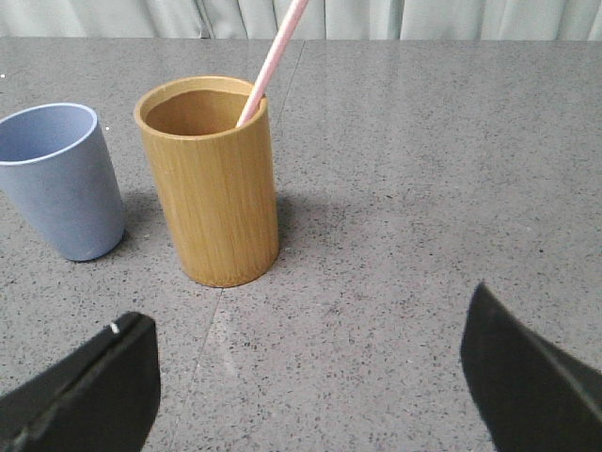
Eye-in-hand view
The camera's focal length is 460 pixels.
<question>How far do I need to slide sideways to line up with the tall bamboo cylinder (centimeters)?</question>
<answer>left 5.5cm</answer>
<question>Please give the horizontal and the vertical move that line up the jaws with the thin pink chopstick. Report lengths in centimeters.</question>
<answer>left 1.9cm and up 5.9cm</answer>
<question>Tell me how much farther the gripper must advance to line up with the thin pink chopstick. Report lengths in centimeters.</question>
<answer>roughly 20.2cm</answer>
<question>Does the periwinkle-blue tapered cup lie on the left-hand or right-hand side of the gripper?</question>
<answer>left</answer>
